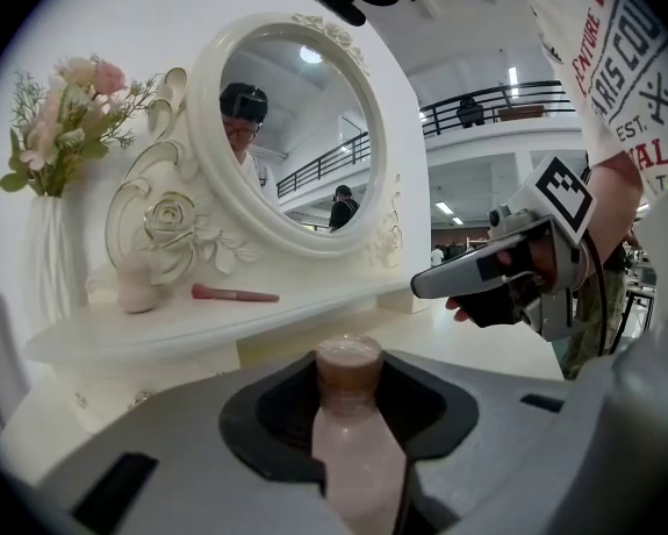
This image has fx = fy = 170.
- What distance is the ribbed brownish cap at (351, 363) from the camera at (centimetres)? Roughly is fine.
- 7 centimetres
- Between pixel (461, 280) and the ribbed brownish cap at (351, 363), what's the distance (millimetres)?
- 119 millimetres
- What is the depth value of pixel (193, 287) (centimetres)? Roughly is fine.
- 19 centimetres
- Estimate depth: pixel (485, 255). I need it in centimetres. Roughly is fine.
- 11 centimetres
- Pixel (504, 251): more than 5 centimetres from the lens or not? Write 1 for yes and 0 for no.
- 1
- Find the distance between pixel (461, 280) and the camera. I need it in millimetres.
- 128 millimetres
